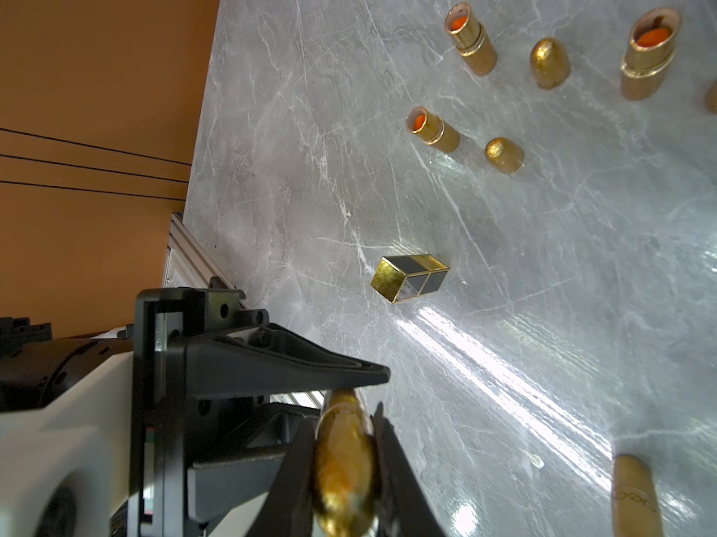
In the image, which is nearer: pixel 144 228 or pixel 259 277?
pixel 259 277

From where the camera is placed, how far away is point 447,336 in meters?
0.265

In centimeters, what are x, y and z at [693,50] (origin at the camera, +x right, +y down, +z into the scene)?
(18.3, -11.1, 17.1)

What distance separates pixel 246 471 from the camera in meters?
0.114

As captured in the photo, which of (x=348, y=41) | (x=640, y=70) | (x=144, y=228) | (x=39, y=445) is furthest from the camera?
(x=144, y=228)

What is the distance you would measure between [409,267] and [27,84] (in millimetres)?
585

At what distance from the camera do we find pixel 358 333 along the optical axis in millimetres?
325

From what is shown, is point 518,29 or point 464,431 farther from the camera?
point 464,431

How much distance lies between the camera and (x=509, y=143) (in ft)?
0.665

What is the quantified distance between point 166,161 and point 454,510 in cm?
66.9

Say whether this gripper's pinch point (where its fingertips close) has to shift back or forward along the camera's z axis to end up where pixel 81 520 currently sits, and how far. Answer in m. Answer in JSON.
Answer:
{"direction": "back", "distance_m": 0.027}

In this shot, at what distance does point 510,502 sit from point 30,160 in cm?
72.4

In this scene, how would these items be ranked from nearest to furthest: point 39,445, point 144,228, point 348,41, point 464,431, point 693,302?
point 39,445 < point 693,302 < point 464,431 < point 348,41 < point 144,228

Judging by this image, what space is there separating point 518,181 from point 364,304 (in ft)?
0.567

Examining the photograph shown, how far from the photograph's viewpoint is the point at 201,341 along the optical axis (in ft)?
0.389

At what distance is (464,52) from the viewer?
208 millimetres

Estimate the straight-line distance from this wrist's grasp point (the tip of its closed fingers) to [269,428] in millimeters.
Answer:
56

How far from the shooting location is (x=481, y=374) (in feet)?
0.817

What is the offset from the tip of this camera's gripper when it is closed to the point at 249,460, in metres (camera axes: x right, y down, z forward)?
(-0.038, 0.019, 0.018)

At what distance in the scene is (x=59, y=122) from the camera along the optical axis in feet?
1.432

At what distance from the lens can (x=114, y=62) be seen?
1.467 feet

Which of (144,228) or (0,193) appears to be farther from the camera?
(144,228)

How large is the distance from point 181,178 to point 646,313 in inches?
27.66

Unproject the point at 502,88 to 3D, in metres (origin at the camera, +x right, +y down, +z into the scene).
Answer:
(0.107, -0.126, 0.228)

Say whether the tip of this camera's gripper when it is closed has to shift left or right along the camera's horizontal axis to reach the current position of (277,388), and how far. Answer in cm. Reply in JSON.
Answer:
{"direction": "left", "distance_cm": 2.9}

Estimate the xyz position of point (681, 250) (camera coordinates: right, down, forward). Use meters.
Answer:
(0.182, -0.009, 0.178)
